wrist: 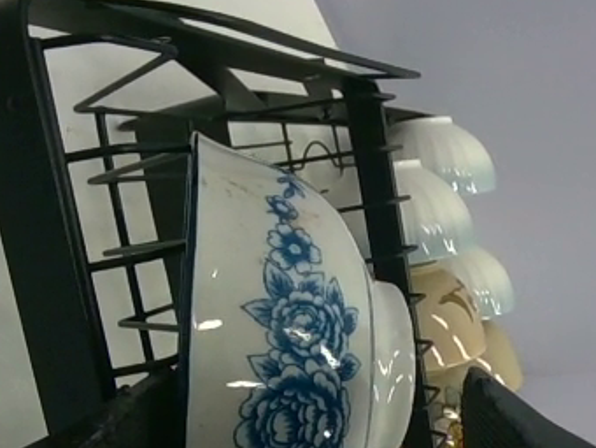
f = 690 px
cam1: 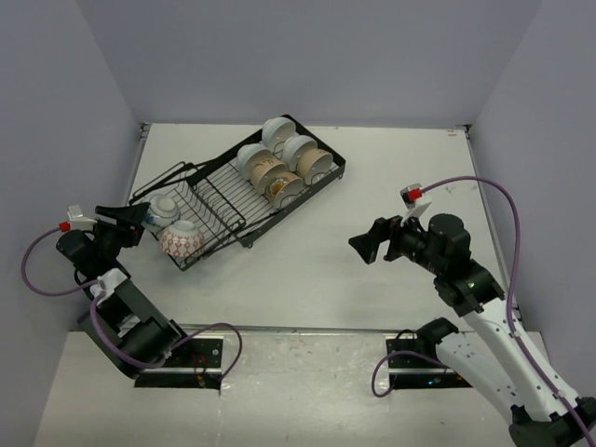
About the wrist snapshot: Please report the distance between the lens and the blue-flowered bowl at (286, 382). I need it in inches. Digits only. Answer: 5.2
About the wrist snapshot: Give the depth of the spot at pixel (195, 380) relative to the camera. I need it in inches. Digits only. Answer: 4.9
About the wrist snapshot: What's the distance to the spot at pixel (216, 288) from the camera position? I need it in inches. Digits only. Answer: 5.1
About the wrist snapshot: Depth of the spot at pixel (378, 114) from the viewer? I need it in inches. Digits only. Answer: 12.4
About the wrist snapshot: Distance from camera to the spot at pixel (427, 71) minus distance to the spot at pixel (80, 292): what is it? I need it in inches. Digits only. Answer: 20.6
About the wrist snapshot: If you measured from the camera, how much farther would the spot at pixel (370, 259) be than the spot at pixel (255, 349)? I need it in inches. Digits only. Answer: 7.6
